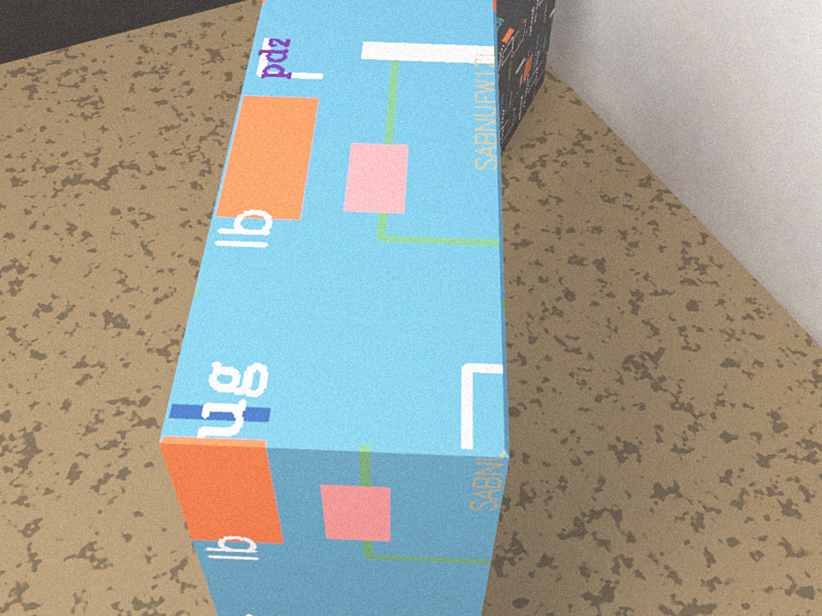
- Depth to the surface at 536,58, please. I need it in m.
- 0.667 m
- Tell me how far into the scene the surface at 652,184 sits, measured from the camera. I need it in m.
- 0.649 m
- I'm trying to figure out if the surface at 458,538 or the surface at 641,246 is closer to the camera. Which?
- the surface at 458,538
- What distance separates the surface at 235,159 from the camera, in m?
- 0.188 m
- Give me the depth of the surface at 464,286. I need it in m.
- 0.169 m
